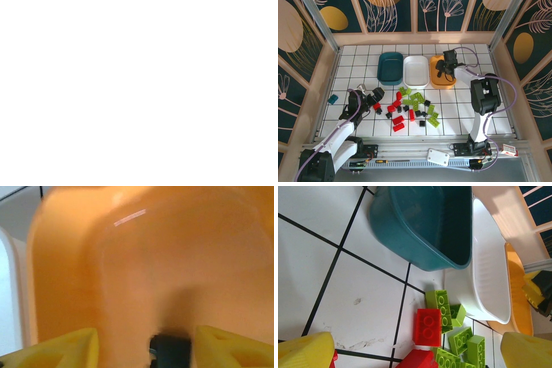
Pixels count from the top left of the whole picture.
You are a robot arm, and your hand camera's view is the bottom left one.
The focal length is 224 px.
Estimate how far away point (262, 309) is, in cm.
14.3
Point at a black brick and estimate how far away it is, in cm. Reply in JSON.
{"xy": [170, 360], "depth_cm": 13.3}
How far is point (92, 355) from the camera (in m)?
0.08
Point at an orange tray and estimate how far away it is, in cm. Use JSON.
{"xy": [197, 220], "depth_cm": 16.8}
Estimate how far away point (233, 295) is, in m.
0.15
